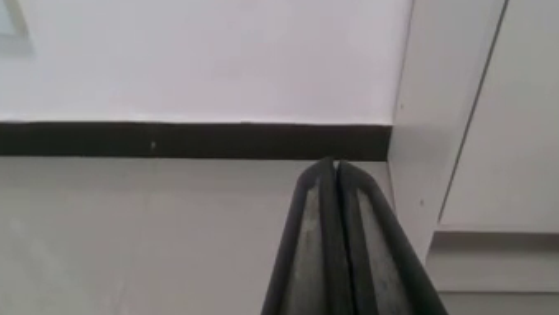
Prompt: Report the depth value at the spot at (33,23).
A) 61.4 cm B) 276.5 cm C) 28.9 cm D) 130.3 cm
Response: A)

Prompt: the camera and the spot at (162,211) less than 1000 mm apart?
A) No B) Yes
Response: B)

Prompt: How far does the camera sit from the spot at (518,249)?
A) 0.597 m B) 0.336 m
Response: A)

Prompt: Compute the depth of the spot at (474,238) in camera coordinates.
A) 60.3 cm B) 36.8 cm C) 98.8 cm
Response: A)

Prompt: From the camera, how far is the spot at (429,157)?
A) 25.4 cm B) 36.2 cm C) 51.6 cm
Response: C)

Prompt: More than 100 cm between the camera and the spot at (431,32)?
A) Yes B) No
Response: B)

